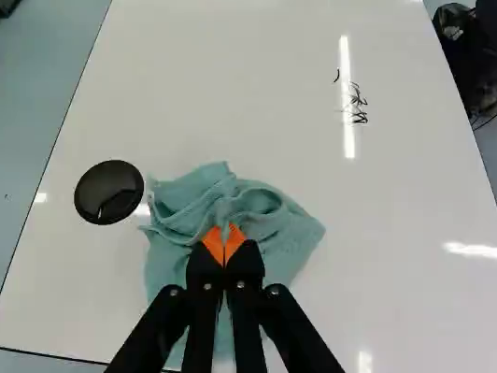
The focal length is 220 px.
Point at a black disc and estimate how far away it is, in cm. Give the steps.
Position in the image: (109, 193)
Edges: (74, 192), (143, 192)
Size in pixels = 143 - 74 = 69 px
True size ≈ 9.1 cm
Distance = focal length * true size / size in pixels = 220 * 9.1 / 69 = 29.0 cm
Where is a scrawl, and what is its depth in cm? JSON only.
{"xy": [359, 105], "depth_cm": 33.1}
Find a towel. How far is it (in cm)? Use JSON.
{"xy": [289, 228], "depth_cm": 21.3}
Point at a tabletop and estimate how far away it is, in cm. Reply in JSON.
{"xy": [196, 76], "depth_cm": 35.1}
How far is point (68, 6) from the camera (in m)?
1.575
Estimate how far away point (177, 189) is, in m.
0.212
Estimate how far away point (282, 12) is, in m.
0.399
